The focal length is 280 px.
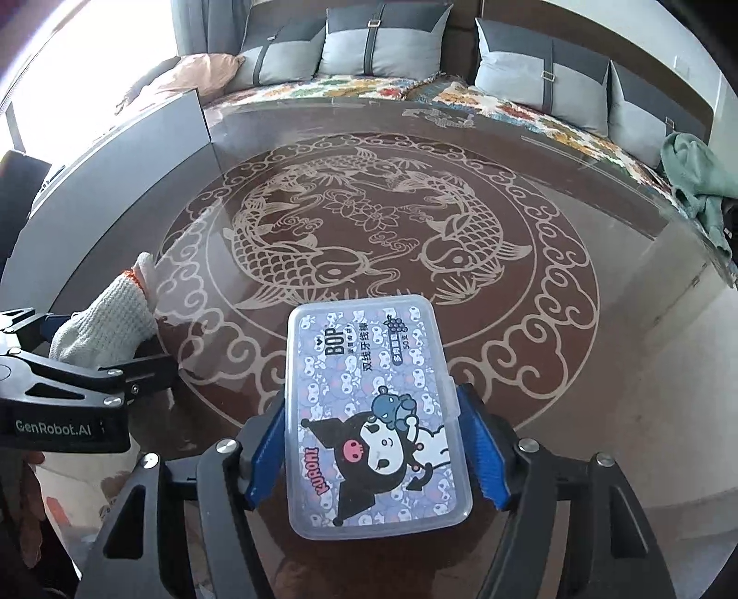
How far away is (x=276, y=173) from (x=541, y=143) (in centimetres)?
37.2

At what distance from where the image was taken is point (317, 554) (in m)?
0.09

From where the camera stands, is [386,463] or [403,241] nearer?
[386,463]

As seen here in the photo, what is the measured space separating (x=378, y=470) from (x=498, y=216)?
19.7 centimetres

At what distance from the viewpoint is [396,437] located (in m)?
0.08

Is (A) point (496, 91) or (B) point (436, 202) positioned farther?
(A) point (496, 91)

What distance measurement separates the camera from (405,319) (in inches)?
4.24

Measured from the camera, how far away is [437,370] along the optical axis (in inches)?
3.84

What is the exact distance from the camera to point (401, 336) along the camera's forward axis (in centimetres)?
10.4

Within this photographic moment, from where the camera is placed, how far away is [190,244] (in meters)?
0.19

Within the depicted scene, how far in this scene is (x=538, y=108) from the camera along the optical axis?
0.69m

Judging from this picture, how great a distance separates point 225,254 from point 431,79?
3.458 feet

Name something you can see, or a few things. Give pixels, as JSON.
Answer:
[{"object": "flat clear plastic box", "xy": [373, 406]}]

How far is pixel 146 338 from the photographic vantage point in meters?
0.13

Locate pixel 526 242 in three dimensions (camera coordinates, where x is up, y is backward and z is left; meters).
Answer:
(0.054, -0.181, -0.111)

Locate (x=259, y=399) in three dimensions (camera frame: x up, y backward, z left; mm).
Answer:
(-40, -123, 54)

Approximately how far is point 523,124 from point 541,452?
2.668 feet
